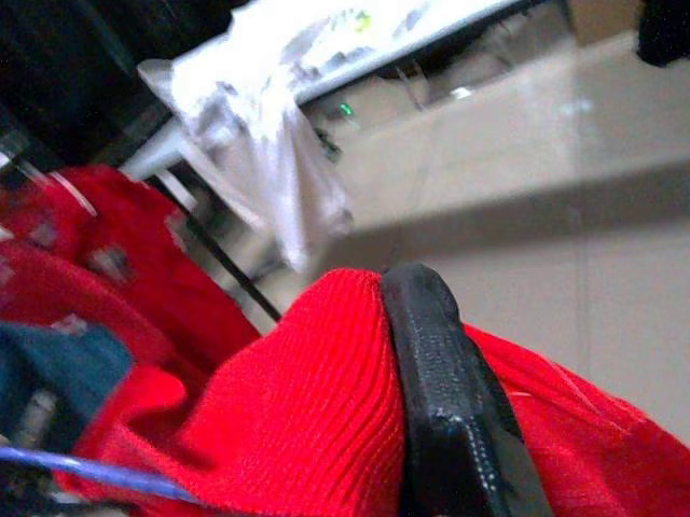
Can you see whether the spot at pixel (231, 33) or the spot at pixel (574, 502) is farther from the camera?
the spot at pixel (231, 33)
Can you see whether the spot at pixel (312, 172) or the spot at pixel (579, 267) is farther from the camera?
the spot at pixel (579, 267)
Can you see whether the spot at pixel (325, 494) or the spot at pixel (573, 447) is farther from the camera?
the spot at pixel (573, 447)
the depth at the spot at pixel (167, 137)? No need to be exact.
1086 mm
